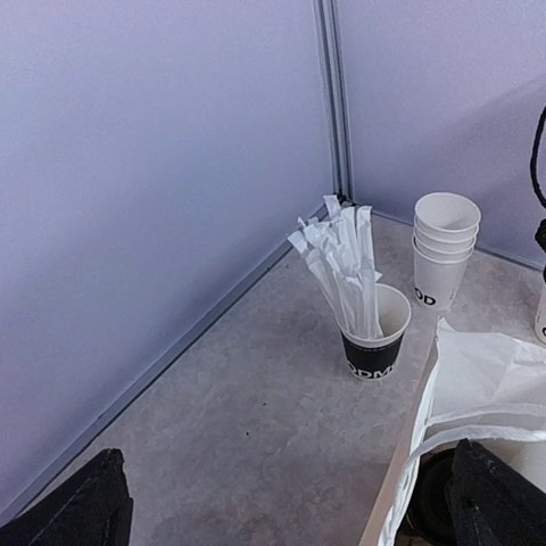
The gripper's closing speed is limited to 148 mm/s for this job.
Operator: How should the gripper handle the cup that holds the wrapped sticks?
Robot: Grip gently and keep it upright
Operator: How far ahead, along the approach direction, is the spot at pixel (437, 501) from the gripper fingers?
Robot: About 4.0 inches along the axis.
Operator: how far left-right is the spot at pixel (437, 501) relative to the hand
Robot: It comes to 4.8 inches to the right.
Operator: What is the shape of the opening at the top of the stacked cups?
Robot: The opening is round.
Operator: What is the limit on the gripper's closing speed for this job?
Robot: 148 mm/s
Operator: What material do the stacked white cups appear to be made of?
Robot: Paper or thin card
